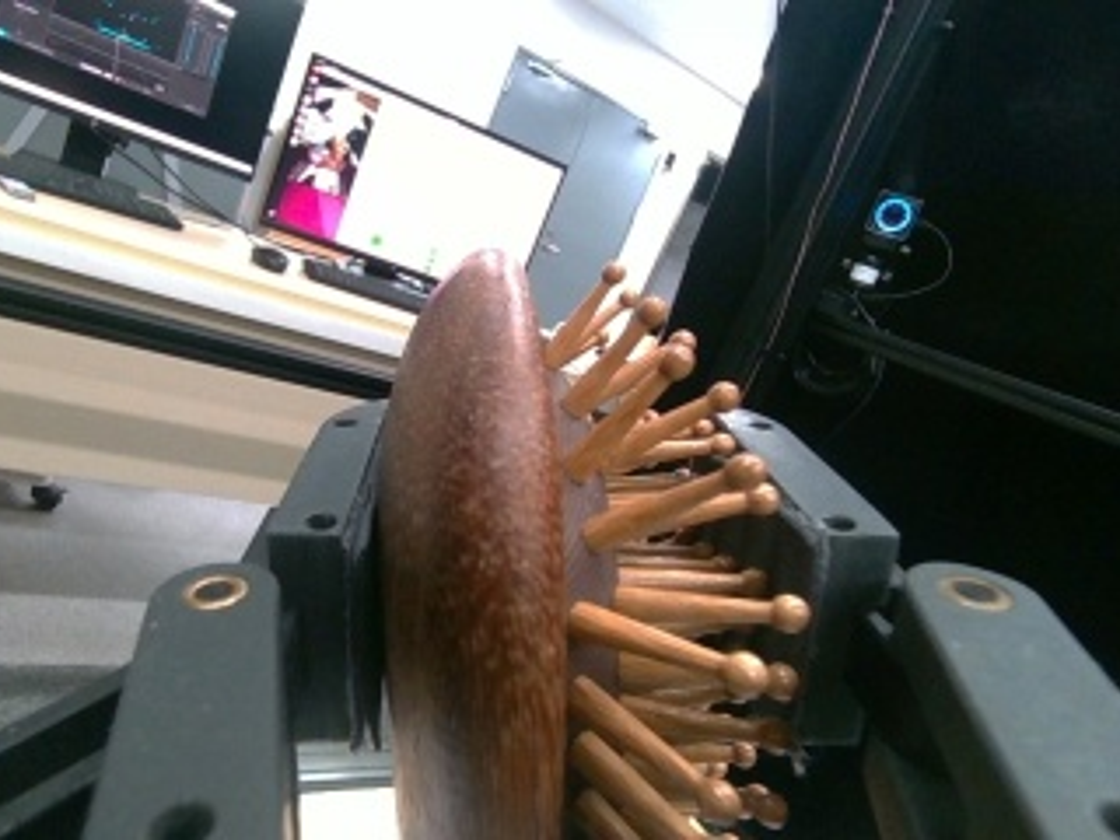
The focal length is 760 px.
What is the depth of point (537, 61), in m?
4.646
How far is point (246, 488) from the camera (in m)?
1.420
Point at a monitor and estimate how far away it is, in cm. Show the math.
Position in the image: (411, 190)
Opposite edges: (285, 139), (536, 239)
Size in the image = √((536 - 285)² + (239 - 139)²) = 270 px
Real size ≈ 59.7 cm
Distance from the camera = focal length · real size / size in the image = 760 · 59.7 / 270 = 168.0 cm
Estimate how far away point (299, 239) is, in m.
1.594
